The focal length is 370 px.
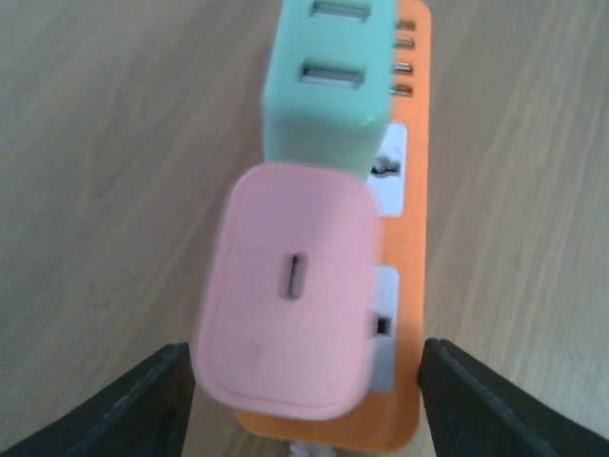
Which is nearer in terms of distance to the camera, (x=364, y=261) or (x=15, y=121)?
(x=364, y=261)

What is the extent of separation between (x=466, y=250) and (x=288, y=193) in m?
0.096

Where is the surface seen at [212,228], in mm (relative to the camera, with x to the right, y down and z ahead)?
(-36, -2, 147)

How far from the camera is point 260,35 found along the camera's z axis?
0.601 ft

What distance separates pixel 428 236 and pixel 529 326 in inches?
1.81

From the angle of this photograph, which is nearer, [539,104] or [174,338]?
[174,338]

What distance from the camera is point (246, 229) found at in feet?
0.222

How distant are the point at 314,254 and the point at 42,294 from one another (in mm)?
127

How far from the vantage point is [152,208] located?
0.151 meters

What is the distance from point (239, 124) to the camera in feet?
0.540

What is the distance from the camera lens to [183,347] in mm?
86

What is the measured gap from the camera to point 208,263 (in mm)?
142

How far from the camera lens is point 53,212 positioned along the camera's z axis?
0.152 metres

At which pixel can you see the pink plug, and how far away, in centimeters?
(290,296), 6.4 centimeters

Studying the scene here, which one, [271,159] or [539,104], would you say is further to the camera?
[539,104]

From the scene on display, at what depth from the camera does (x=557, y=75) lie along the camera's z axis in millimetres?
167

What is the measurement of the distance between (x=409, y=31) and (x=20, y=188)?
0.170 metres

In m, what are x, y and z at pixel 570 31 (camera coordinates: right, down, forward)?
(0.127, -0.096, 0.176)
